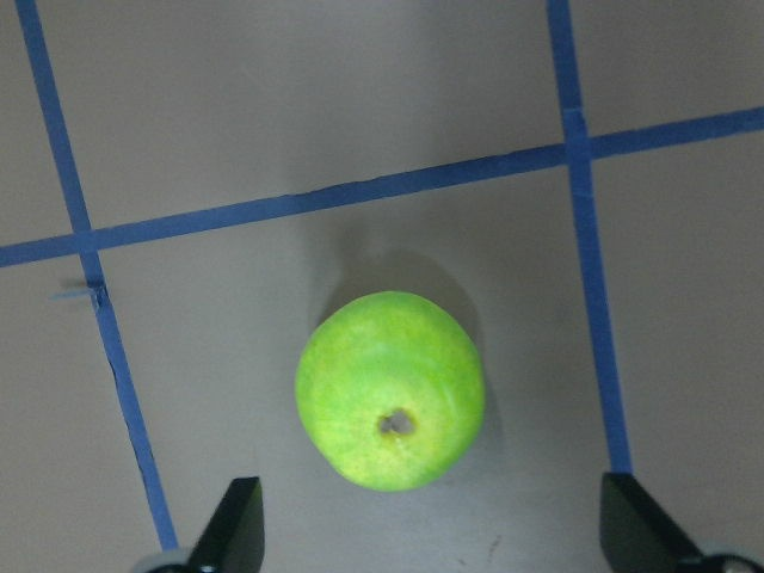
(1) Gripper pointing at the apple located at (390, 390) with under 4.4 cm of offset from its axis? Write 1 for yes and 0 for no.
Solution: 1
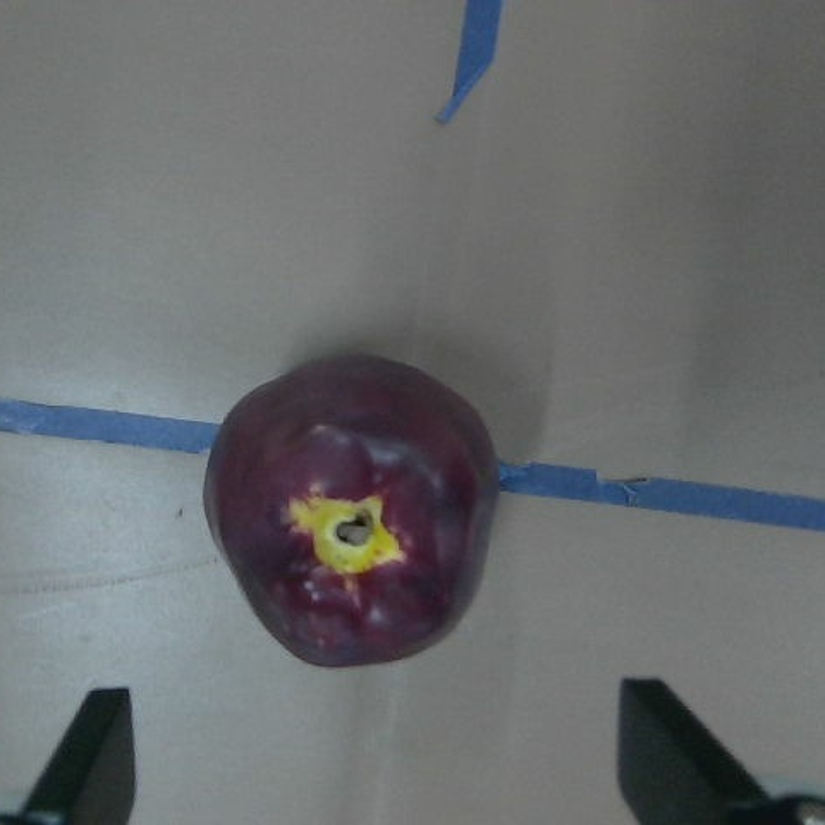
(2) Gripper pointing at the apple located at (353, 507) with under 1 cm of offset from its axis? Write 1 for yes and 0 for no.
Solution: 0
